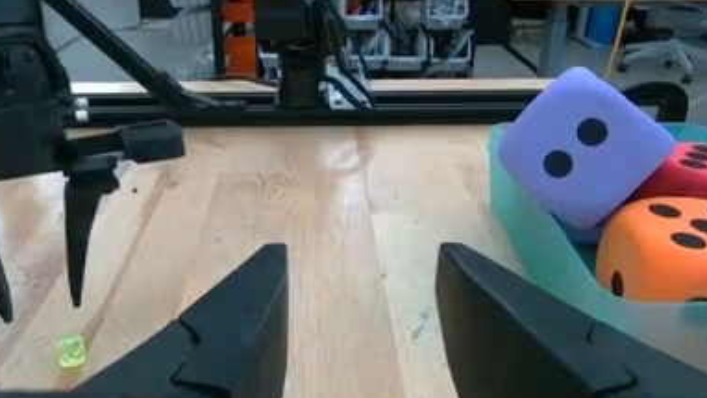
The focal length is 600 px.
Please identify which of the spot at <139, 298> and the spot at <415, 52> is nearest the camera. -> The spot at <139, 298>.
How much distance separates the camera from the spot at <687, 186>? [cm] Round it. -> Around 40cm.
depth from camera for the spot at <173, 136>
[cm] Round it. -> Around 32cm.
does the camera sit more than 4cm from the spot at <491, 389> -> Yes.
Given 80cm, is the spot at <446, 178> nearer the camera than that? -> Yes.
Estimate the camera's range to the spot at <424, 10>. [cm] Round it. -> Around 222cm.
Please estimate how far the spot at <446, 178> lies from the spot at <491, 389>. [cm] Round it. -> Around 51cm.
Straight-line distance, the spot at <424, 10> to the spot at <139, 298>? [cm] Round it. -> Around 201cm.
